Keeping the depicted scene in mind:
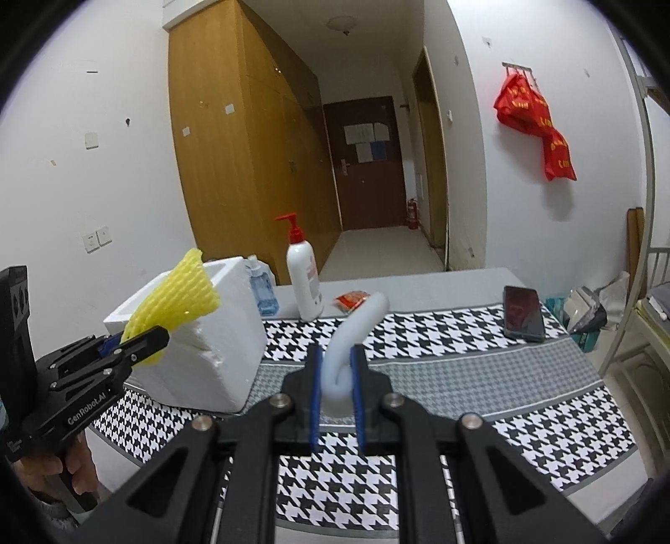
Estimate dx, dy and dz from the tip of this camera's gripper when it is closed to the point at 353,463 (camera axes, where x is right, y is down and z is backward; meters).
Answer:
(0.018, 0.149, -0.091)

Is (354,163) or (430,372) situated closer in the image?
(430,372)

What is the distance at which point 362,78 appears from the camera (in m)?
2.873

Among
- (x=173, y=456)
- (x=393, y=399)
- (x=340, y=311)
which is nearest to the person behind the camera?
(x=173, y=456)

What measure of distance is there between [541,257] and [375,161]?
291.5 centimetres

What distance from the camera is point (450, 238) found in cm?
198.3

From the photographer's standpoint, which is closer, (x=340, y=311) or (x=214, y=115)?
(x=340, y=311)

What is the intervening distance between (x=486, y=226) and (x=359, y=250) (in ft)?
6.590

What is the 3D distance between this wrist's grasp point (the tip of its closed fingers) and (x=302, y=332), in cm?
33.7

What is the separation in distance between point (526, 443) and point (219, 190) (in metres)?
1.742

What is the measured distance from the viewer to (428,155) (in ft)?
7.738

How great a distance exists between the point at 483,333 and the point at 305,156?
2465 millimetres

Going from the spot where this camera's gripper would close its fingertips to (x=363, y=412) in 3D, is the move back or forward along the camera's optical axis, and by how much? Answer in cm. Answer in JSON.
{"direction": "back", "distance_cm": 5.4}

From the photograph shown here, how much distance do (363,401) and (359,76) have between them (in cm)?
421.1

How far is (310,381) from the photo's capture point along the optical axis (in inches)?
3.56

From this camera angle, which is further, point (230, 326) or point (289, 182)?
point (289, 182)

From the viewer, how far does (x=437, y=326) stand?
40.3cm

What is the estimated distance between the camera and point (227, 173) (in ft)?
4.504

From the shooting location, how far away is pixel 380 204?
12.288 ft

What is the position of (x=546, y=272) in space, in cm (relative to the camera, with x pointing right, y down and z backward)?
(129.9, -7.8, -118.8)

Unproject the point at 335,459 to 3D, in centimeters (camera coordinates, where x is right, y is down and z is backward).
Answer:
(0.0, 18.5, -22.7)

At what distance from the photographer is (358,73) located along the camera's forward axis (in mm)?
2845

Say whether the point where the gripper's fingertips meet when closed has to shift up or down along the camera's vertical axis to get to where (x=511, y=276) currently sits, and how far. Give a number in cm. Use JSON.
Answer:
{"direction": "up", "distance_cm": 5.6}

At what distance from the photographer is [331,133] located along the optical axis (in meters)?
3.361

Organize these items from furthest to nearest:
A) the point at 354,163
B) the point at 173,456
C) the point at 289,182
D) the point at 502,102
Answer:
the point at 354,163 → the point at 289,182 → the point at 502,102 → the point at 173,456

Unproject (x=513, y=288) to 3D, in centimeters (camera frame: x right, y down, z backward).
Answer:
(36.2, 0.7, -43.2)

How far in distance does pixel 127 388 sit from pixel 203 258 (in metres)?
1.502
